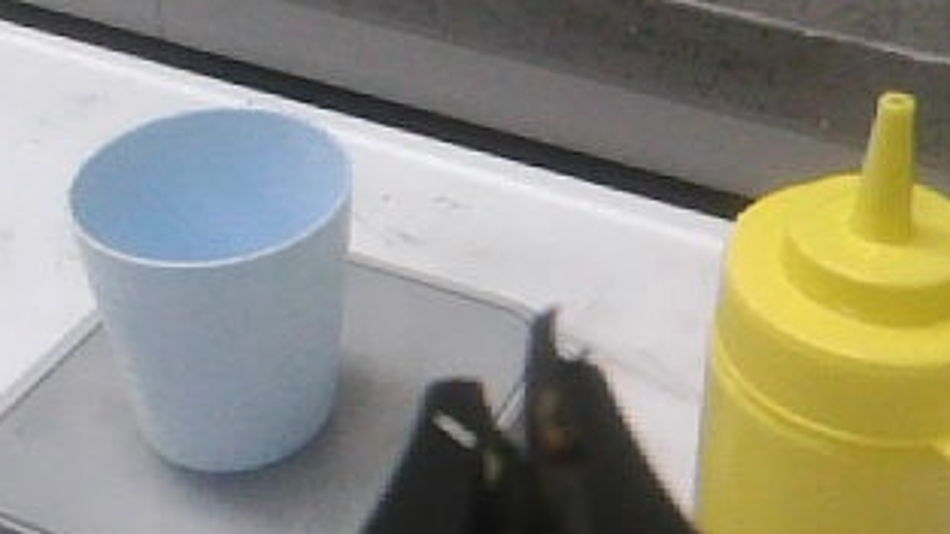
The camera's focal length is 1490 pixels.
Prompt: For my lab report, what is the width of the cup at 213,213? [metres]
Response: Approx. 0.064 m

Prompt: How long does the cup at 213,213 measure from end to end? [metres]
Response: Approx. 0.100 m

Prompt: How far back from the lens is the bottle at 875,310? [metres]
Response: Approx. 0.289 m

